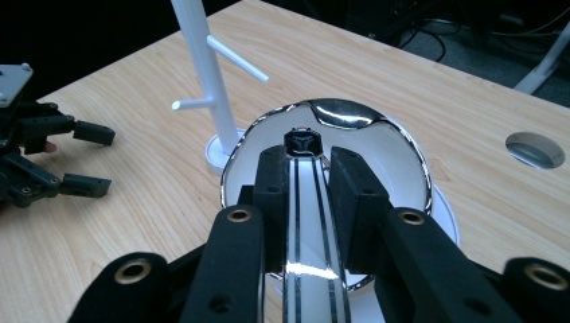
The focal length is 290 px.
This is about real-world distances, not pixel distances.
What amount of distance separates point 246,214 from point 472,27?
1717 millimetres

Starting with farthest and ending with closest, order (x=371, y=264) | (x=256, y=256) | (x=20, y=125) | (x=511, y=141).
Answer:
(x=511, y=141)
(x=20, y=125)
(x=371, y=264)
(x=256, y=256)

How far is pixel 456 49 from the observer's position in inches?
62.28

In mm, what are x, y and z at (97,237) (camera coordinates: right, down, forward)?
(-177, 72, 275)

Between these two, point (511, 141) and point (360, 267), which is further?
point (511, 141)

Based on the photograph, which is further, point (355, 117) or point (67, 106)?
point (67, 106)

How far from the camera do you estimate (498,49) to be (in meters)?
1.546

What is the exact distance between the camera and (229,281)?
0.171ft

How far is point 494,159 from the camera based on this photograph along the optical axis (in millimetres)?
290

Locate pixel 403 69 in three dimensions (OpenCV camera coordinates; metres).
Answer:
(0.163, -0.125, 0.396)

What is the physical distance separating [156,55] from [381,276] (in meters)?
0.510

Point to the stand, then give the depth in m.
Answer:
[207,86], 0.243 m

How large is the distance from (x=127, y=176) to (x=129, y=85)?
7.14 inches

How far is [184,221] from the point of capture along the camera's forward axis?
0.278 metres

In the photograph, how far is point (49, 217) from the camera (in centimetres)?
29.4

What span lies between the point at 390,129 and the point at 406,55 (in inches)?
11.45

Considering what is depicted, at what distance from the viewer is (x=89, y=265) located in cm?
25.7

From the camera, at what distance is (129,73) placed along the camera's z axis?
17.86 inches
